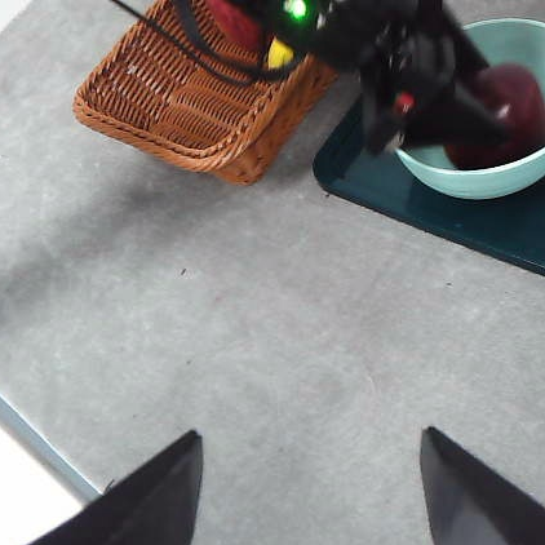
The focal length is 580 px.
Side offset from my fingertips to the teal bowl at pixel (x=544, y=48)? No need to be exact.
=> Right 143 millimetres
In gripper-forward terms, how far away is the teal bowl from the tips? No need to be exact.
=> 284 millimetres
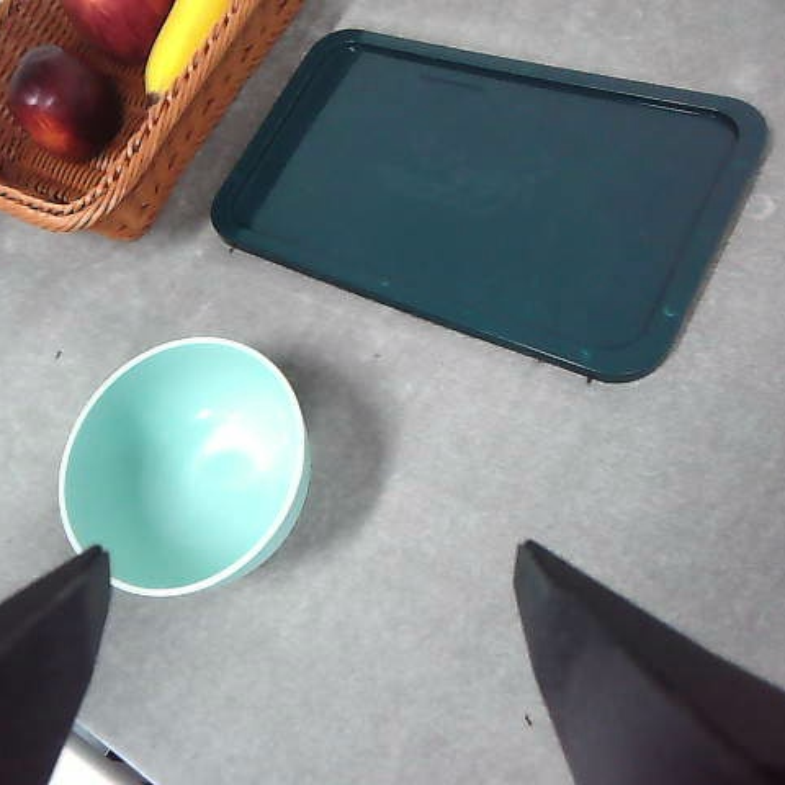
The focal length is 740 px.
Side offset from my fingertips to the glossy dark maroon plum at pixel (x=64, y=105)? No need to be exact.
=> Left 154 millimetres
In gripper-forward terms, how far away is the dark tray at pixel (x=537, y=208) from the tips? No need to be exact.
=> 287 millimetres
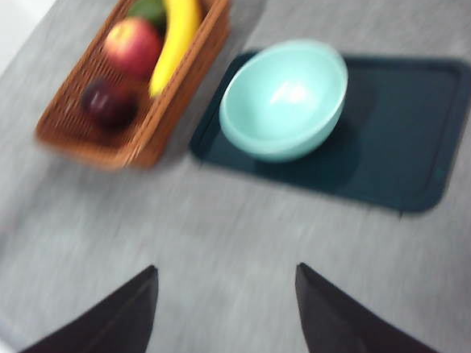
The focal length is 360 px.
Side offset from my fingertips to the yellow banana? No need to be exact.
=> Left 54 millimetres
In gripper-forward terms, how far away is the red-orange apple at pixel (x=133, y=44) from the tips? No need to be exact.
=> 405 millimetres
